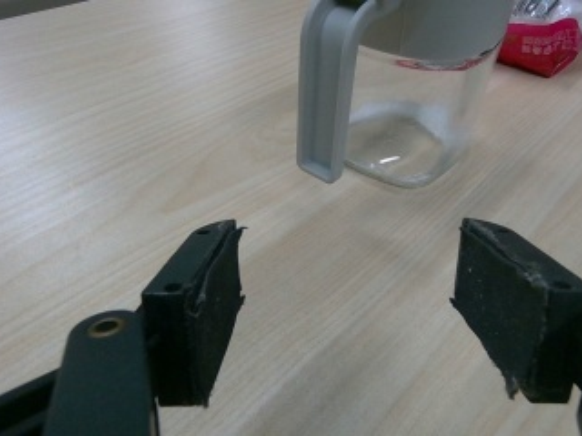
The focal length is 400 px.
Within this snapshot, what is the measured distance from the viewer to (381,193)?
19.9cm

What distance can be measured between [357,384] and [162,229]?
0.111m

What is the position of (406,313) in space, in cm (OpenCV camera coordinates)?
(4.5, 3.7, 15.0)

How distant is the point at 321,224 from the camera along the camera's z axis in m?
0.185

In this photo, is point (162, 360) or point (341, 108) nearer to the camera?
point (162, 360)

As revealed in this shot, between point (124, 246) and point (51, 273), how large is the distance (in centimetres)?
3.0

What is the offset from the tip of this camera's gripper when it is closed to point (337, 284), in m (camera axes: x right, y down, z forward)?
(0.002, 0.020, 0.048)

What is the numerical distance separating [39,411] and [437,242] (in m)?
0.154

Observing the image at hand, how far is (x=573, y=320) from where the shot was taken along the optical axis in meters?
0.064

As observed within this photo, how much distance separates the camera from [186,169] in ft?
0.719

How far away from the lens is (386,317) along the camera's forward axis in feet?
0.489

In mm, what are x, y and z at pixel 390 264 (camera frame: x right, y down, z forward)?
(43, 20, 166)

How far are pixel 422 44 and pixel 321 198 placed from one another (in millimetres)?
84

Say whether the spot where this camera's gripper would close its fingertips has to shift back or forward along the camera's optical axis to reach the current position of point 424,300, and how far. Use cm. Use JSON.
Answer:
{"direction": "forward", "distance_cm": 4.1}

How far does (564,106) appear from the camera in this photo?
0.255 meters

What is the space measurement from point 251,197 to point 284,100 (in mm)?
99

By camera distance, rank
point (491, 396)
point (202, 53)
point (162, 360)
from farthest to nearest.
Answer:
point (202, 53) → point (491, 396) → point (162, 360)

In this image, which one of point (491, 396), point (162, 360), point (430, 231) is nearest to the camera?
point (162, 360)

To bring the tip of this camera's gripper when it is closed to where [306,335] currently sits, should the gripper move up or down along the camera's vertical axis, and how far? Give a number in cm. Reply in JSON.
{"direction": "down", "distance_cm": 3.6}

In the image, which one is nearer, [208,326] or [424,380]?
[208,326]

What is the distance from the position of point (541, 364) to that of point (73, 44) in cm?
40.1

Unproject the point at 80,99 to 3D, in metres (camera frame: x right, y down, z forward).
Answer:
(-0.142, -0.081, 0.277)

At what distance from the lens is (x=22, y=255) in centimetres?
17.9

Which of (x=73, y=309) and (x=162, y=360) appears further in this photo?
(x=73, y=309)

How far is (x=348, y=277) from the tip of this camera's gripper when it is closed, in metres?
0.054

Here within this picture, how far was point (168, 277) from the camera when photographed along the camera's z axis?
0.076 meters

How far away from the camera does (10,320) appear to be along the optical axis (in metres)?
0.156
